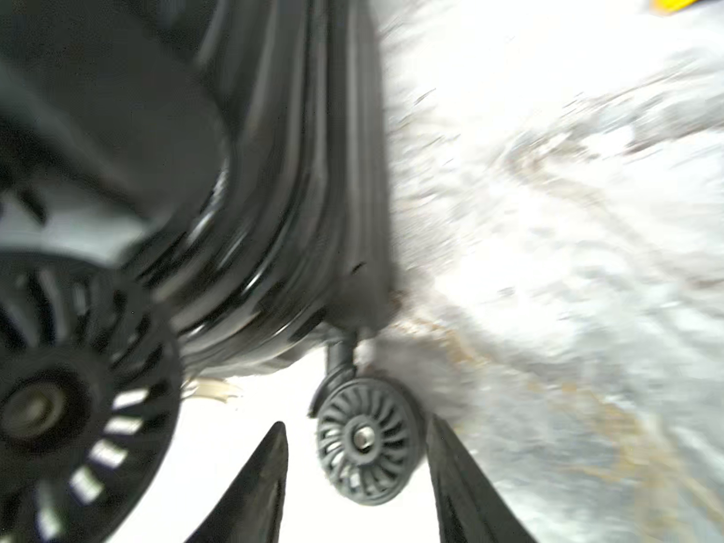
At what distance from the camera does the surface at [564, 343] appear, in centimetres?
About 16.3 cm.
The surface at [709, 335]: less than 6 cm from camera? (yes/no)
No.
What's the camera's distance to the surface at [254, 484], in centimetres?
About 6.7 cm.
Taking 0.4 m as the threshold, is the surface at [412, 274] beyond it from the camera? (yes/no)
No.
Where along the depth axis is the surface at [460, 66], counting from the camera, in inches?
About 10.9 in.
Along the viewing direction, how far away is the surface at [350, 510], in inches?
About 7.0 in.
